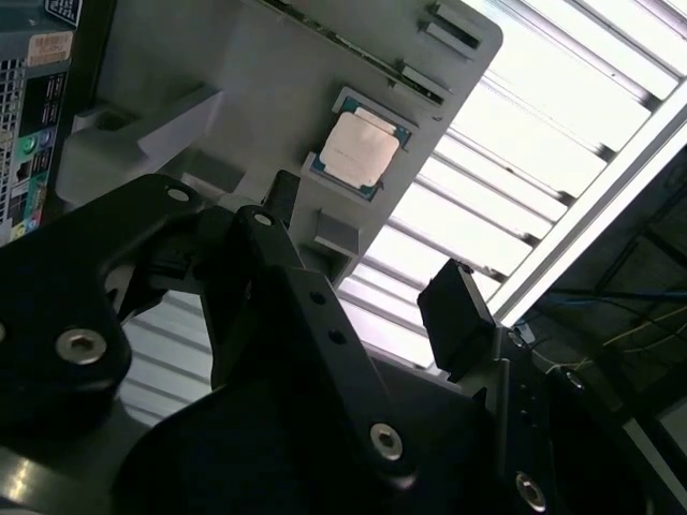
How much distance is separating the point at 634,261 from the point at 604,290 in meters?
0.118

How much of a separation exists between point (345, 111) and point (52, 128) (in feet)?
0.628

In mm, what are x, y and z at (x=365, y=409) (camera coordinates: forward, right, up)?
(64, 4, -23)

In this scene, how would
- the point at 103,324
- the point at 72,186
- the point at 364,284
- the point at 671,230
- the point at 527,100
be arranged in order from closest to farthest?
the point at 103,324 < the point at 72,186 < the point at 527,100 < the point at 364,284 < the point at 671,230

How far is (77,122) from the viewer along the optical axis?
251 millimetres

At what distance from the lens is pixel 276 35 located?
260 mm

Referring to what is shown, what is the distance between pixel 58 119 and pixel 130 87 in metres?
0.052

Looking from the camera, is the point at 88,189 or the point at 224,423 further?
the point at 88,189

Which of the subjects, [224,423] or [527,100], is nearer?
[224,423]

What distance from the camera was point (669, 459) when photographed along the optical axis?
1091mm

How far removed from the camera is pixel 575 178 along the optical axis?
308 millimetres

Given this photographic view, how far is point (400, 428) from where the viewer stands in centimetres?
6.5

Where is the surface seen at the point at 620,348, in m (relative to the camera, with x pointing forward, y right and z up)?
(1.421, 0.943, -0.314)

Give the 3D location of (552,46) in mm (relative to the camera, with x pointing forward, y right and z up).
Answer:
(264, 132, 131)

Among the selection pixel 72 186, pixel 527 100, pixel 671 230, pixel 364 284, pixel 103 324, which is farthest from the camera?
pixel 671 230

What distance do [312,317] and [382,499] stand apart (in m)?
0.033

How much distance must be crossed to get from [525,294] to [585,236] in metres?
0.066

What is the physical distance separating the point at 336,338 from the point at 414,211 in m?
0.256

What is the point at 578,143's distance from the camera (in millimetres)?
295

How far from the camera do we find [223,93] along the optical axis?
27.7 centimetres

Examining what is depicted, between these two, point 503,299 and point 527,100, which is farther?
point 503,299

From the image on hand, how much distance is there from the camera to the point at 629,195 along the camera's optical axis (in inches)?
12.20

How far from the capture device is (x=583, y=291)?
49.81 inches
